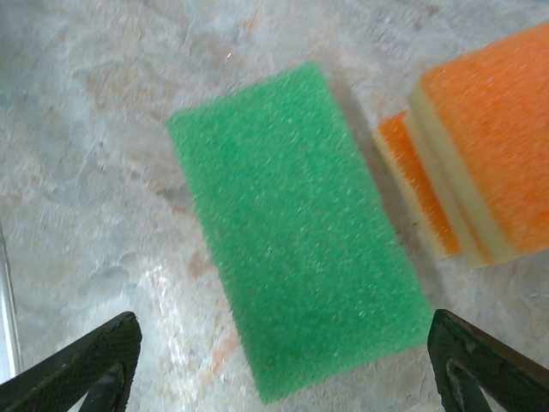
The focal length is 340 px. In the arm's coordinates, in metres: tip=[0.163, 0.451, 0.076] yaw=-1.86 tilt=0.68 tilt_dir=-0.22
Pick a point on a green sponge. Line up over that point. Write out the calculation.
Green sponge: at (321, 283)
Where the gripper would land: (288, 320)
Offset right in the picture ≈ 0.012 m
Offset up in the picture ≈ 0.013 m
Picture right, in the arm's axes = (cos(yaw), sin(yaw)) = (cos(-1.86), sin(-1.86)) = (-0.285, -0.958)
Picture up, in the arm's axes = (-sin(yaw), cos(yaw)) = (0.958, -0.285)
Move = offset right * picture right + offset up * picture up = 0.012 * (-0.285, -0.958) + 0.013 * (0.958, -0.285) = (0.009, -0.015) m
Goal = tip + move = (0.163, 0.451) + (0.009, -0.015) = (0.172, 0.436) m
Length of the move = sqrt(0.009^2 + (-0.015)^2) = 0.017 m
Lined up to begin with (within 0.02 m)? 0.017 < 0.02, so yes
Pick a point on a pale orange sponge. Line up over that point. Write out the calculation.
Pale orange sponge: at (479, 107)
Where the gripper would land: (288, 320)
Offset right in the picture ≈ 0.063 m
Offset up in the picture ≈ 0.068 m
Picture right, in the arm's axes = (cos(yaw), sin(yaw)) = (cos(-1.86), sin(-1.86)) = (-0.285, -0.958)
Picture up, in the arm's axes = (-sin(yaw), cos(yaw)) = (0.958, -0.285)
Move = offset right * picture right + offset up * picture up = 0.063 * (-0.285, -0.958) + 0.068 * (0.958, -0.285) = (0.047, -0.080) m
Goal = tip + move = (0.163, 0.451) + (0.047, -0.080) = (0.210, 0.371) m
Length of the move = sqrt(0.047^2 + (-0.080)^2) = 0.093 m
Lined up to begin with (within 0.02 m)? 0.093 >= 0.02, so no
